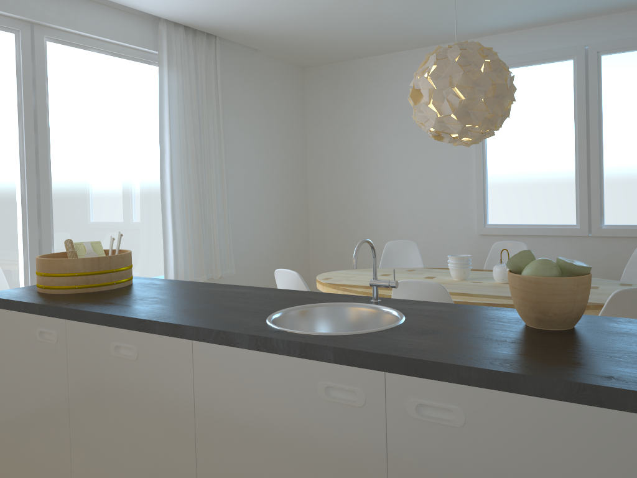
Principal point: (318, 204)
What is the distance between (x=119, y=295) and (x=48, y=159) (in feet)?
6.49

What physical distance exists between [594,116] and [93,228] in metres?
4.02

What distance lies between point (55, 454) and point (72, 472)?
11 centimetres

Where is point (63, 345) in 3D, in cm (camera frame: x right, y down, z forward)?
(-88, 48, 189)

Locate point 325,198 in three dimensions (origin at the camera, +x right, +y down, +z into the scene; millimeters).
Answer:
(71, -65, 5995)

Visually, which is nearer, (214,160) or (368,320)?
(368,320)

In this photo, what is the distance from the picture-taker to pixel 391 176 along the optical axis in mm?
5565

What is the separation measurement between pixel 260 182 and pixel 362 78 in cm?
153

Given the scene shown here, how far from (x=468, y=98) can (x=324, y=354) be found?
2189 millimetres

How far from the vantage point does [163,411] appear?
163 centimetres

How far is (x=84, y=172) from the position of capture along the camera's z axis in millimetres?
3873

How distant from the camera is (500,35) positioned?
4950 mm

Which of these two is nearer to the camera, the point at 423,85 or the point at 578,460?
the point at 578,460

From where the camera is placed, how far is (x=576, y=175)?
4623 mm

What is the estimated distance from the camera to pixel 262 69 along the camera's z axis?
17.9 ft

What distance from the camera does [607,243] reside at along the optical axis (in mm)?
4543

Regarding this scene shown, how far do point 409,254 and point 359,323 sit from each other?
293 centimetres

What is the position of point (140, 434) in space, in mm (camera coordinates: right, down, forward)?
(-547, 708, 1691)

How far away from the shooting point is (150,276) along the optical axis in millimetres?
4352

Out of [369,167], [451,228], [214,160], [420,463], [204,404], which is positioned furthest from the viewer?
[369,167]

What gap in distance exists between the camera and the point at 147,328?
166 cm

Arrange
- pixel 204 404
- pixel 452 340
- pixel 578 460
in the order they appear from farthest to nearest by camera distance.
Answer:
pixel 204 404, pixel 452 340, pixel 578 460
